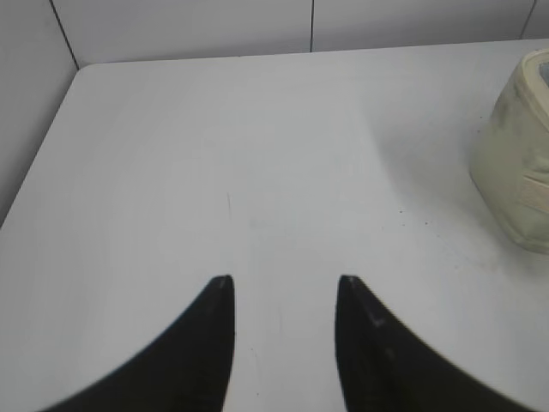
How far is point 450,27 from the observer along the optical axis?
727 mm

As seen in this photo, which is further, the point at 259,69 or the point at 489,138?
the point at 259,69

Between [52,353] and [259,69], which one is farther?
[259,69]

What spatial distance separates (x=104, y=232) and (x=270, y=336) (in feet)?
0.695

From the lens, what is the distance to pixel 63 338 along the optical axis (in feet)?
1.201

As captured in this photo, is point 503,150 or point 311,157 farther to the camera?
point 311,157

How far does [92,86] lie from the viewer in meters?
0.646

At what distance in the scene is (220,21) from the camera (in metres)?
0.672

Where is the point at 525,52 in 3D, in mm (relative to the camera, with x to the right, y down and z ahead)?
(391, -217, 664)

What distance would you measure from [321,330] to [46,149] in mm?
416

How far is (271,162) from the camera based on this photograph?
51.2 centimetres

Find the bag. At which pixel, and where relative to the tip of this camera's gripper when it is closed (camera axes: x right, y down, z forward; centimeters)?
[515,162], offset (21.3, -6.2, 26.0)

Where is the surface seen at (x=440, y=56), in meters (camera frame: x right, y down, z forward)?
(0.260, -0.213, 0.667)

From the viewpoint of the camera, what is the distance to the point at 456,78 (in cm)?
62.4

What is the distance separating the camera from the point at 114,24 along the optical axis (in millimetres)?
654

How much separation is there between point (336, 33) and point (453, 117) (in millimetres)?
261

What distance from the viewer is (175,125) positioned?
0.570 metres

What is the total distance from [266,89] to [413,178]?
10.16 inches
